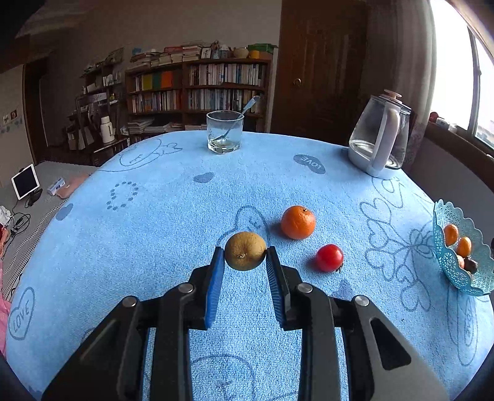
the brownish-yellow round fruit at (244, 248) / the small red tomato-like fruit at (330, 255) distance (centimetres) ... 10.2
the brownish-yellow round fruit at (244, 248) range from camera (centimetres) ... 11.4
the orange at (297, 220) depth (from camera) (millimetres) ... 195
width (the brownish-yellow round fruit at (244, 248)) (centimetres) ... 2.6
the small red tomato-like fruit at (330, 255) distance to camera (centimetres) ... 16.8
